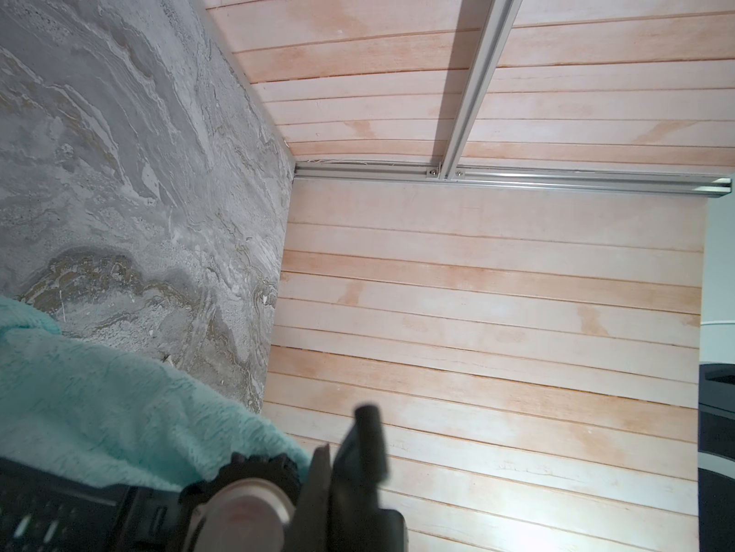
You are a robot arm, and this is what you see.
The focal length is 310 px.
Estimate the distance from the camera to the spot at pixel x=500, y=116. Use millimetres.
594
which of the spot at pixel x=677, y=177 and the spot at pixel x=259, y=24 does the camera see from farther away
spot at pixel x=677, y=177
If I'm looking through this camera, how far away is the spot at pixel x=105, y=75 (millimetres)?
254
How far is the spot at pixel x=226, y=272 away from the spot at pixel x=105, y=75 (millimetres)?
272
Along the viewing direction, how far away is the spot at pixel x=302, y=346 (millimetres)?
760
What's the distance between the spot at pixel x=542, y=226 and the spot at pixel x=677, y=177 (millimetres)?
268
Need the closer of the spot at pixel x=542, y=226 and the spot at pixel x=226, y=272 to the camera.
spot at pixel x=226, y=272
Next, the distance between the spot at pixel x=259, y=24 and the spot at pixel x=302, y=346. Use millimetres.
599
